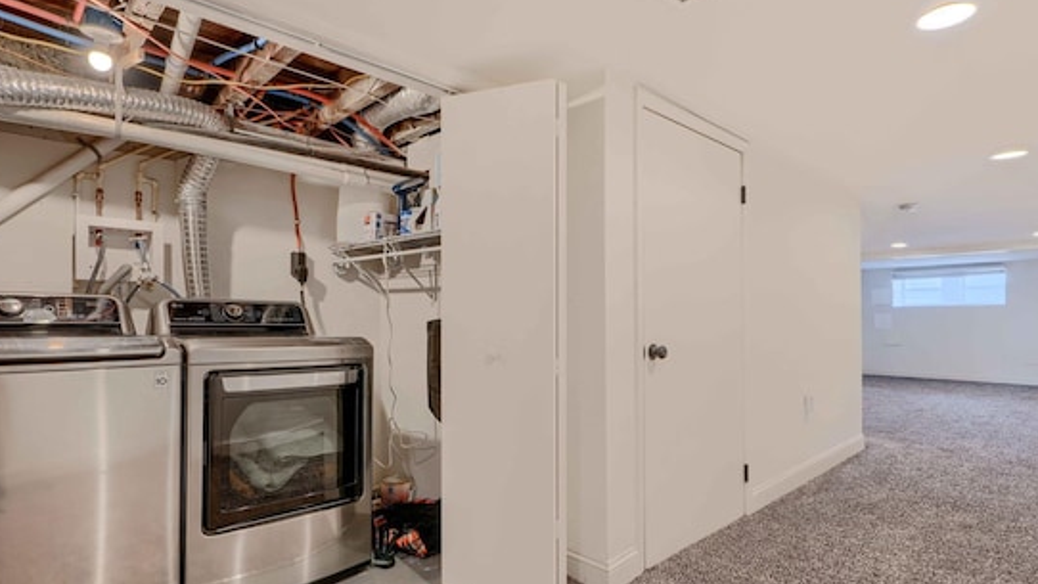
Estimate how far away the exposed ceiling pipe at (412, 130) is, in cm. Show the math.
Edges: (391, 139), (440, 119)
Actual size ≈ 30.1 cm
Size in pixels = √((440 − 391)² + (139 − 119)²) = 53 px
Focal length ≈ 530 px
Distance from the camera = focal length × actual size / size in pixels = 530 × 30.1 / 53 = 301.0 cm
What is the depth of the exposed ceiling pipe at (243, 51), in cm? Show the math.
Edges: (212, 64), (265, 40)
Actual size ≈ 23.1 cm
Size in pixels = √((265 − 212)² + (64 − 40)²) = 58 px
Distance from the camera = focal length × actual size / size in pixels = 530 × 23.1 / 58 = 211.1 cm
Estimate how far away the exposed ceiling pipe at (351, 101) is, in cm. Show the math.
Edges: (319, 127), (390, 82)
Actual size ≈ 39.5 cm
Size in pixels = √((390 − 319)² + (127 − 82)²) = 84 px
Distance from the camera = focal length × actual size / size in pixels = 530 × 39.5 / 84 = 249.2 cm
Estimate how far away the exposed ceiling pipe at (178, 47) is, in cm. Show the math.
Edges: (191, 14), (169, 94)
Actual size ≈ 30.4 cm
Size in pixels = √((191 − 169)² + (94 − 14)²) = 83 px
Distance from the camera = focal length × actual size / size in pixels = 530 × 30.4 / 83 = 194.1 cm
